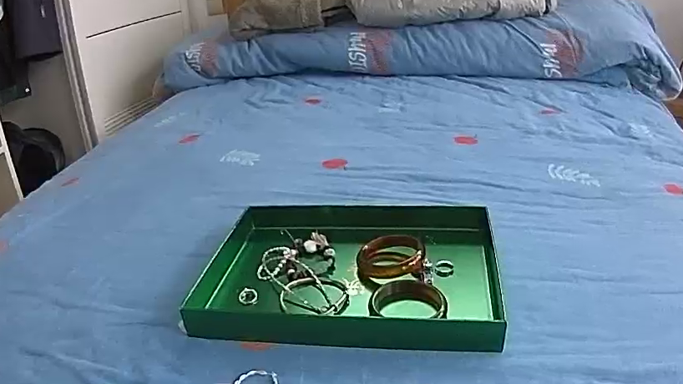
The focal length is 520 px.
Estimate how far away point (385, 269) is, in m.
0.527
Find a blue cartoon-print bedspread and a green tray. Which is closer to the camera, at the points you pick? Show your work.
Blue cartoon-print bedspread: pixel (679, 369), depth ≈ 37.5 cm
Green tray: pixel (457, 234), depth ≈ 60.0 cm
Depths: 37.5 < 60.0
Closer to the camera: blue cartoon-print bedspread
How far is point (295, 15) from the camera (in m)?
1.372
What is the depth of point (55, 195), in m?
0.892
